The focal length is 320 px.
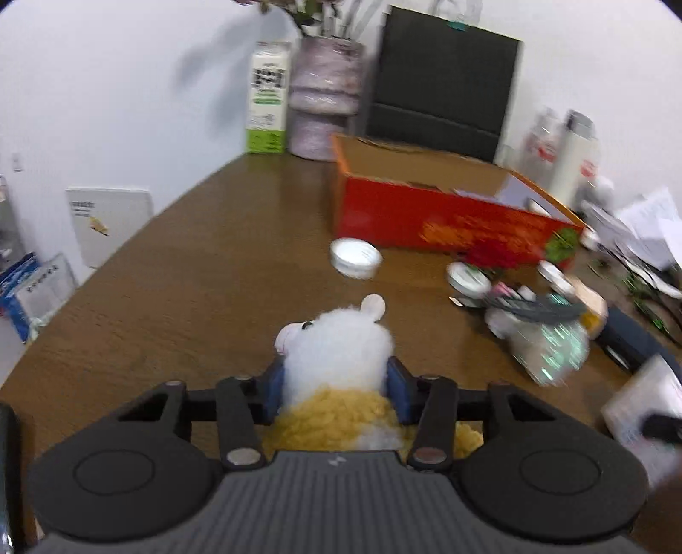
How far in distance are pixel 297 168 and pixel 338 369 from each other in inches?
18.24

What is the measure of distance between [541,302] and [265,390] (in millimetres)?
190

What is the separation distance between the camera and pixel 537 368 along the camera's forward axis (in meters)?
0.191

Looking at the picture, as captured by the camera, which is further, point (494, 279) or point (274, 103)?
point (274, 103)

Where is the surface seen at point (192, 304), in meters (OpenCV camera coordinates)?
(-0.113, 0.014, 0.228)

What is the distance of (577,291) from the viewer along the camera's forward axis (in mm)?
257

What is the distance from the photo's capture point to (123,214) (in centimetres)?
80.4

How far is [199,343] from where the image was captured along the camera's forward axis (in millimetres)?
199

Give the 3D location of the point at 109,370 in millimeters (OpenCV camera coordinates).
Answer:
(-153, 56, 167)

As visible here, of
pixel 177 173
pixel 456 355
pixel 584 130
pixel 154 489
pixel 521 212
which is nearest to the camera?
pixel 154 489

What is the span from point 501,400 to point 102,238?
1.183m

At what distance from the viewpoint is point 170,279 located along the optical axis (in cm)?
24.8

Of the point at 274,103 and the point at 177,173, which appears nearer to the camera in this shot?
the point at 274,103

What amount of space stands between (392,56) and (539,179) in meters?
0.386

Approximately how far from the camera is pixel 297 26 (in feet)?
1.353

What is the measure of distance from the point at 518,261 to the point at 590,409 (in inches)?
8.22

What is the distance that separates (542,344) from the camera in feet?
0.616

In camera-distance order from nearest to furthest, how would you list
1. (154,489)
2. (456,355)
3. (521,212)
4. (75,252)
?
(154,489)
(456,355)
(521,212)
(75,252)

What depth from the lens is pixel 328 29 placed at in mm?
413

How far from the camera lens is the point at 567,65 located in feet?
1.428

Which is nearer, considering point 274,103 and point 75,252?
point 274,103

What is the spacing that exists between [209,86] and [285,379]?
2.405 feet

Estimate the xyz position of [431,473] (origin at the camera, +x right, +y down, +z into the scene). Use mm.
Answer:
(19, 38, 55)
